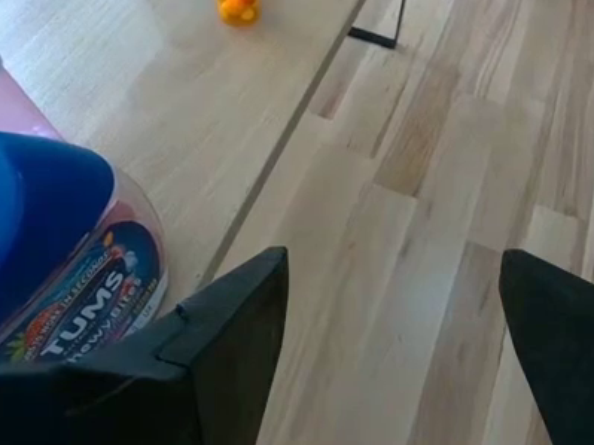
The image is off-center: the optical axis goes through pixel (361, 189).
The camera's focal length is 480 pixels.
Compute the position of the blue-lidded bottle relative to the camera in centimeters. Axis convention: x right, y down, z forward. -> -7.9, 2.2, 11.2
